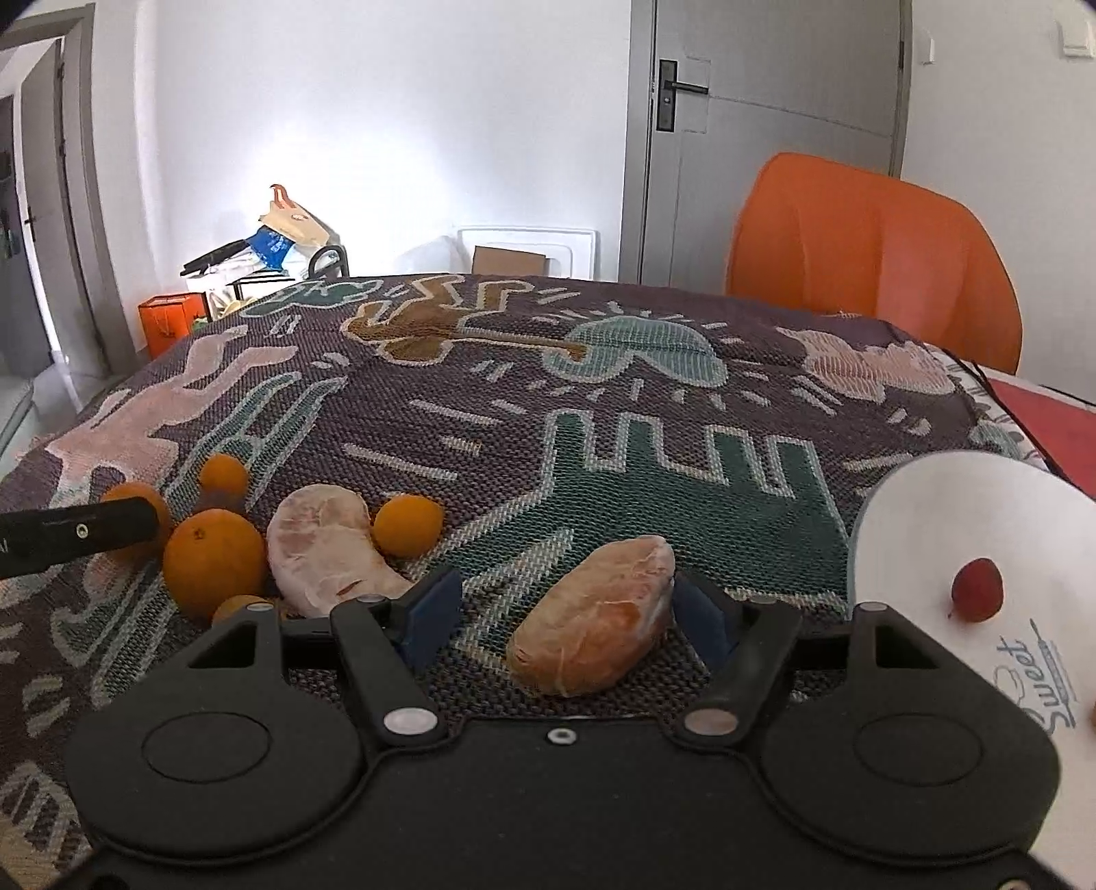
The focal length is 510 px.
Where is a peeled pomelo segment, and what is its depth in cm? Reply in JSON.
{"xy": [596, 644], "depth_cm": 12.9}
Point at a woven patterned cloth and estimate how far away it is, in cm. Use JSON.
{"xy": [617, 425], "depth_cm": 25.4}
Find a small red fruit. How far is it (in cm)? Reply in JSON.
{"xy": [978, 591], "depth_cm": 13.7}
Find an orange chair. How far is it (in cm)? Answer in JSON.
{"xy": [870, 254], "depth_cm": 59.2}
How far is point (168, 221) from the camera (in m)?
1.686
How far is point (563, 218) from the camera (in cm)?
152.2
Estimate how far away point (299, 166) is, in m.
1.515
